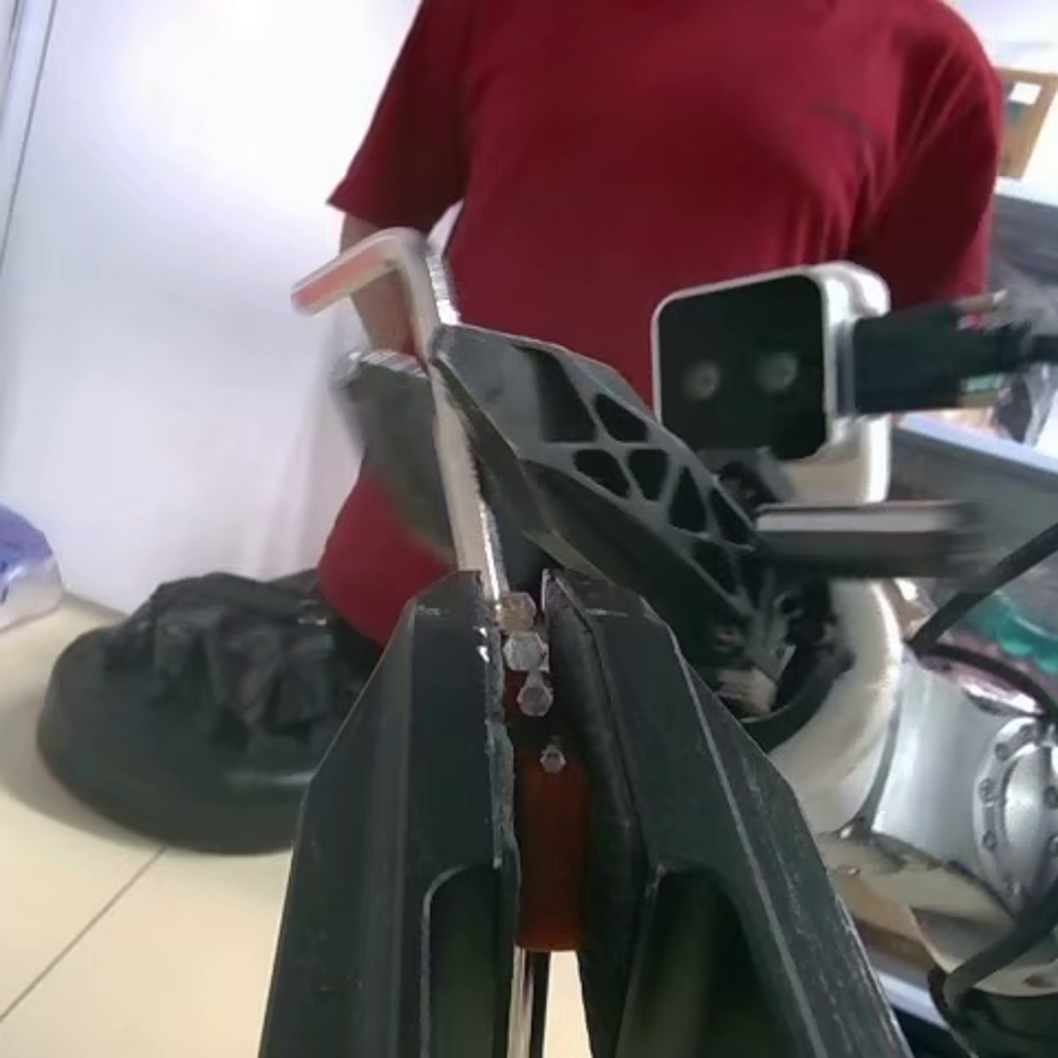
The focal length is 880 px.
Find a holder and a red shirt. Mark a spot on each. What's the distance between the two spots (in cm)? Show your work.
Holder: at (549, 821), depth ≈ 7.1 cm
Red shirt: at (675, 175), depth ≈ 57.3 cm
Difference across the image ≈ 30.4 cm
Depth difference = 57.3 - 7.1 = 50.2 cm
Distance = sqrt(difference across the image^2 + depth difference^2) = sqrt(30.4^2 + 50.2^2) = 58.7 cm
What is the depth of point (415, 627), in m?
0.08
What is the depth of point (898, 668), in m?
0.17
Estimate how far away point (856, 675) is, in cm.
16.5
